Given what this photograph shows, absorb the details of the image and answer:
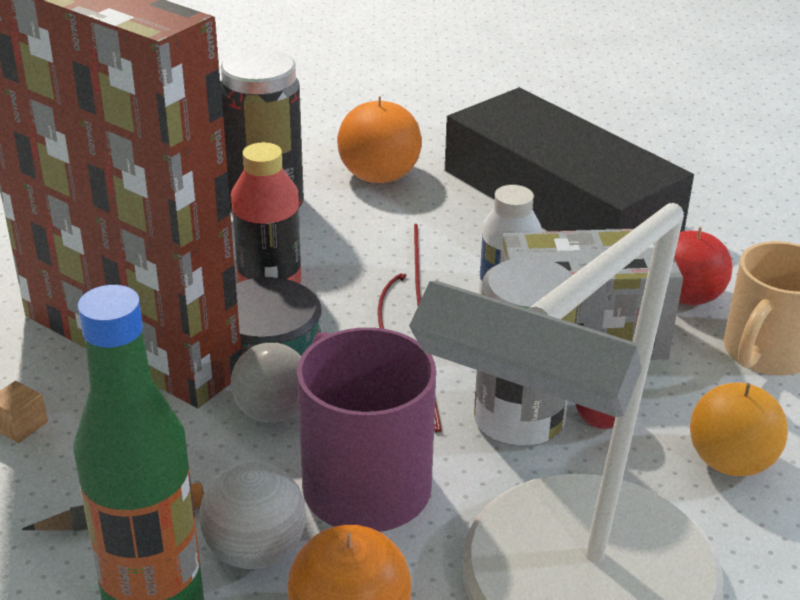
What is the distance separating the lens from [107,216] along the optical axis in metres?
0.87

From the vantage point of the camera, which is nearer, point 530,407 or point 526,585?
point 526,585

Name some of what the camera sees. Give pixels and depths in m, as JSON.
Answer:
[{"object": "bottle", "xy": [133, 462], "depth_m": 0.659}, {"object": "jar", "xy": [262, 110], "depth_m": 1.053}]

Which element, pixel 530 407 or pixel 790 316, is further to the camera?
pixel 790 316

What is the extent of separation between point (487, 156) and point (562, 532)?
1.453 feet

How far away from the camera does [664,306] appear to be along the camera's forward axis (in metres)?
0.94

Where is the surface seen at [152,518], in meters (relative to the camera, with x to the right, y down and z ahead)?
(-0.134, 0.119, 0.682)

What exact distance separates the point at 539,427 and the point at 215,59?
332 millimetres

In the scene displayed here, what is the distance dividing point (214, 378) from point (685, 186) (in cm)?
44.4

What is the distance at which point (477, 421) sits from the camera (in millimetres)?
899

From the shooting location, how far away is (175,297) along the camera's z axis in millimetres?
864

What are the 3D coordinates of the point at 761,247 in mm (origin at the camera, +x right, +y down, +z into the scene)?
(277, -40, 965)

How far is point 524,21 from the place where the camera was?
4.885 ft

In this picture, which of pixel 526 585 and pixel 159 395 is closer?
pixel 159 395

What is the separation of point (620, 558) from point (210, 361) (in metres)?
0.32

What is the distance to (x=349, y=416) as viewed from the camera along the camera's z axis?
29.99 inches

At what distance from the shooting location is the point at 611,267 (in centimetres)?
58.2

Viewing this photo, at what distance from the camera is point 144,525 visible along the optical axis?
2.240ft
